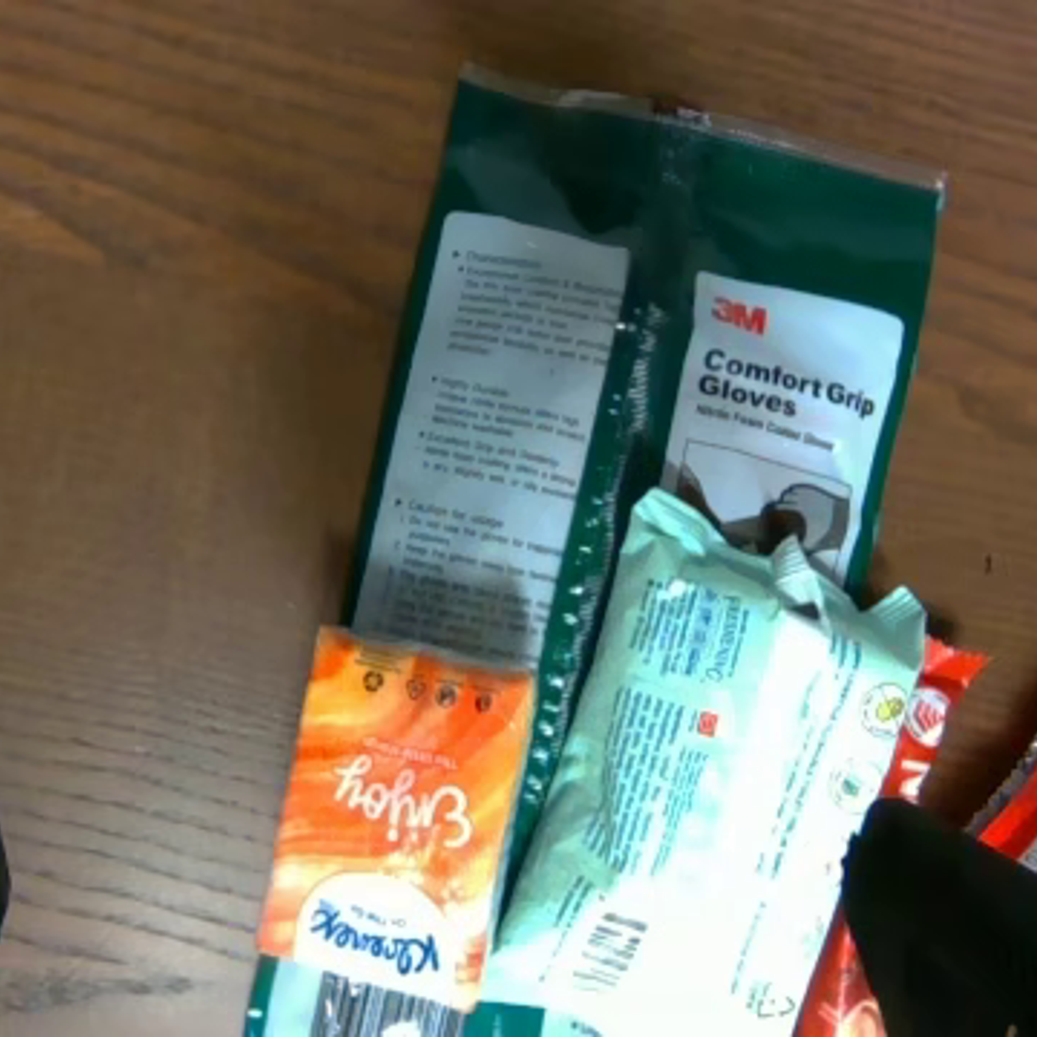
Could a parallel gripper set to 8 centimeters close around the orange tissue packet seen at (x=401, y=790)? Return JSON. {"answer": true}
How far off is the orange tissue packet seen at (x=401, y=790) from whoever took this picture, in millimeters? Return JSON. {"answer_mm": 202}
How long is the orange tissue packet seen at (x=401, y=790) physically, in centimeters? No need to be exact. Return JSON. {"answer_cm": 7}
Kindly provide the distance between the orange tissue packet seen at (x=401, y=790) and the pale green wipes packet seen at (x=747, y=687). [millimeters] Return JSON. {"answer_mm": 81}
